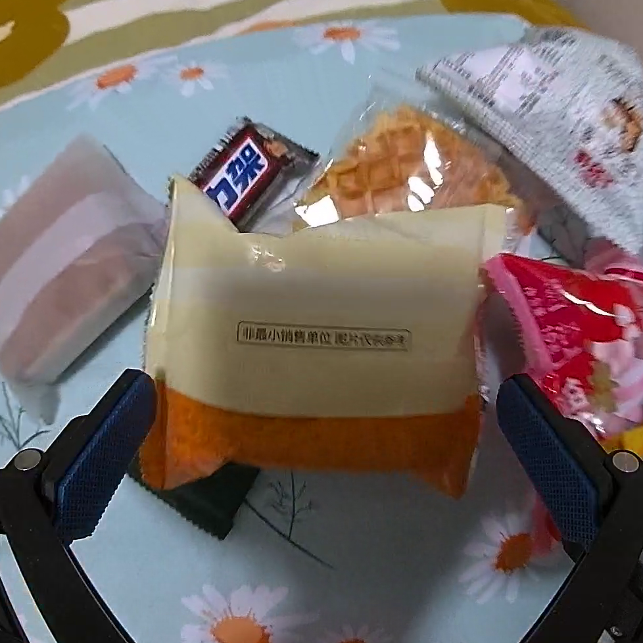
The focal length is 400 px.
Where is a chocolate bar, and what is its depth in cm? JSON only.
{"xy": [250, 173], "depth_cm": 15.2}
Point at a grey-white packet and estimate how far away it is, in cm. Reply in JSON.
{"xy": [559, 121], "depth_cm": 13.4}
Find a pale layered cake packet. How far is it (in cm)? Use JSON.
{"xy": [59, 265], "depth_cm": 11.5}
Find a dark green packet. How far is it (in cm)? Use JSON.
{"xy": [204, 499], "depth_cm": 13.1}
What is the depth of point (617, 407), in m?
0.10
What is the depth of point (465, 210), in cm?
12.7
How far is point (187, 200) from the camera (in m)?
0.12
